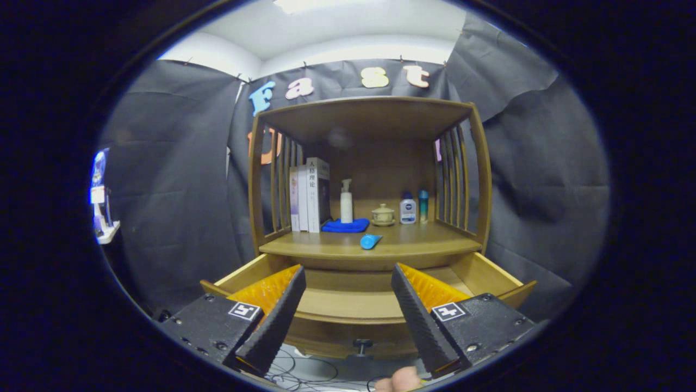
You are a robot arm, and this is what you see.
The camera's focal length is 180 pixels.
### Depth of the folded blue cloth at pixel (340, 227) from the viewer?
0.548 m

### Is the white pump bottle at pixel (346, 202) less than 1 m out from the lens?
yes

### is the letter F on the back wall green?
no, it's blue

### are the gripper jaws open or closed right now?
The gripper is open.

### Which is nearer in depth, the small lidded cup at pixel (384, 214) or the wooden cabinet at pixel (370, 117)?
the wooden cabinet

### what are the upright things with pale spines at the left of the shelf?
books

